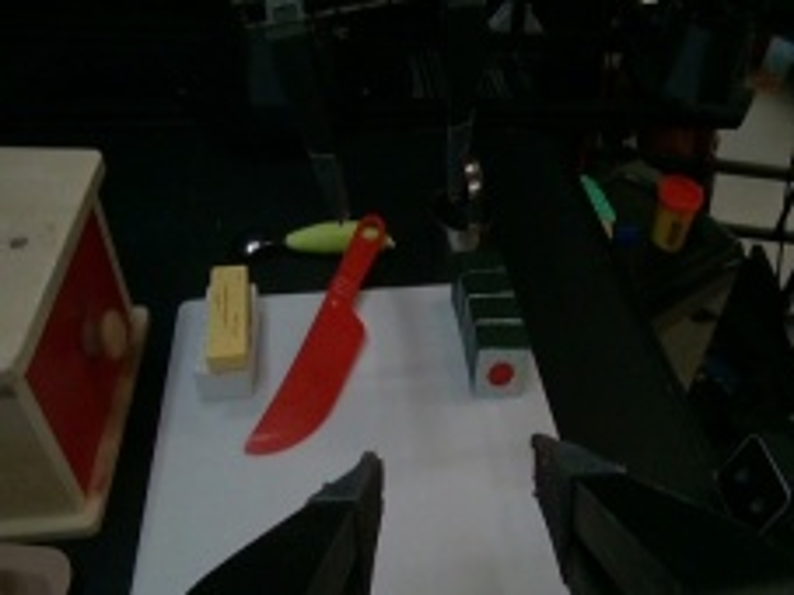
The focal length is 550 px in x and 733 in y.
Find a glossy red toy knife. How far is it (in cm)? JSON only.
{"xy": [320, 372], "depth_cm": 40.6}
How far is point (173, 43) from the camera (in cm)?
67.8
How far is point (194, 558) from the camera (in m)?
0.330
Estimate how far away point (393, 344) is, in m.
0.437
